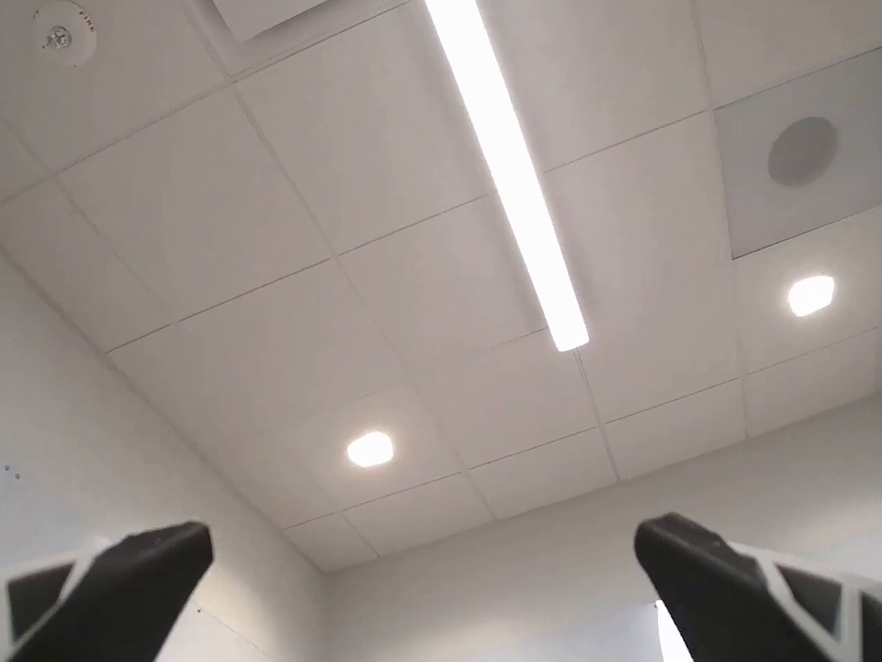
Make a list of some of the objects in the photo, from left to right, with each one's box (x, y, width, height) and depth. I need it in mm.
- white smoke detector: [32, 0, 65, 66]; 1599 mm
- white square ceiling panel: [60, 90, 268, 229]; 1956 mm
- white square ceiling panel: [277, 385, 185, 124]; 2727 mm
- white square ceiling panel: [285, 513, 91, 60]; 3208 mm
- white square ceiling panel: [346, 473, 146, 82]; 3104 mm
- round recessed ceiling light: [347, 431, 47, 37]; 2783 mm
- white square ceiling panel: [420, 331, 176, 135]; 2651 mm
- white square ceiling panel: [471, 428, 145, 90]; 2990 mm
- white square ceiling panel: [605, 380, 141, 100]; 2894 mm
- white square ceiling panel: [744, 331, 135, 105]; 2800 mm
- round recessed ceiling light: [767, 116, 73, 71]; 2037 mm
- round recessed ceiling light: [787, 275, 48, 42]; 2444 mm

